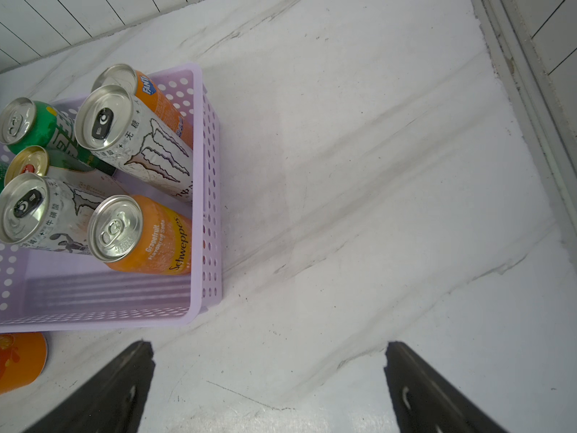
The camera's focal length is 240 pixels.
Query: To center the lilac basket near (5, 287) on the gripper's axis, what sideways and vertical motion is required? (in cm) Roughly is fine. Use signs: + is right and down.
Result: [-36, 14]
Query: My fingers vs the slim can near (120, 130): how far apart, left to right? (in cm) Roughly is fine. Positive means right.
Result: -12
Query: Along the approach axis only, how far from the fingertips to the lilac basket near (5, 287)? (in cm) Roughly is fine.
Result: 19
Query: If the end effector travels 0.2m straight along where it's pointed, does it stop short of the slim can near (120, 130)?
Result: Nope.
